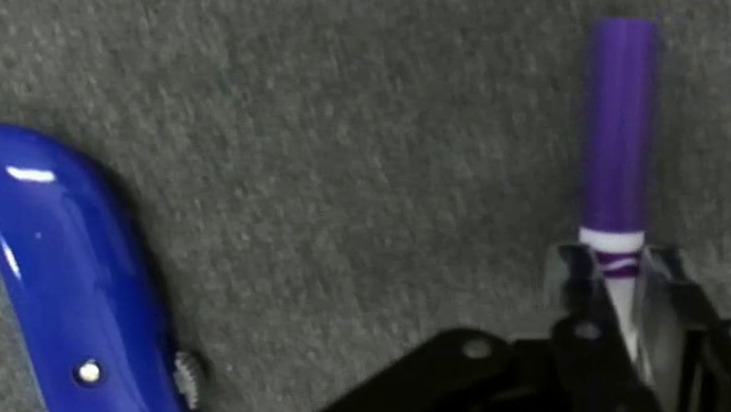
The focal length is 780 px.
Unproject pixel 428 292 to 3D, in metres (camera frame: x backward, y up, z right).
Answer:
(-0.183, -0.021, 0.015)

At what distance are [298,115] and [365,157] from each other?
1.7 cm

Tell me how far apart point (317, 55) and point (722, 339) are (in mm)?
104

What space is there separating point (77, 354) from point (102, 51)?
0.221ft

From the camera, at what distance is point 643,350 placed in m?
0.16

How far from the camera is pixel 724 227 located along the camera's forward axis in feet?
0.56

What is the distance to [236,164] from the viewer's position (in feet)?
0.60

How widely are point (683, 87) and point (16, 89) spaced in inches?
5.87

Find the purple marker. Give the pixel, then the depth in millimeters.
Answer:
(621,126), 160 millimeters

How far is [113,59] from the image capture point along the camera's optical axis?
183mm

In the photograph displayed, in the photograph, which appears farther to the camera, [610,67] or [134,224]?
[134,224]

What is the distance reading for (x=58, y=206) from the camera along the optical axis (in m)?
0.18

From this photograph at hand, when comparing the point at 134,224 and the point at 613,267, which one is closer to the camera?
the point at 613,267

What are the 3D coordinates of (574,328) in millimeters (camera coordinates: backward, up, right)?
(-123, -20, 34)

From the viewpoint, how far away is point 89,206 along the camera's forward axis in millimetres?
179

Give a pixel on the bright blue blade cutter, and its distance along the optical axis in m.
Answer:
[75, 317], 0.182 m

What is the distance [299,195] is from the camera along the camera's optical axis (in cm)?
18.3

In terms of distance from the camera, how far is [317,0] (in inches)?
6.84
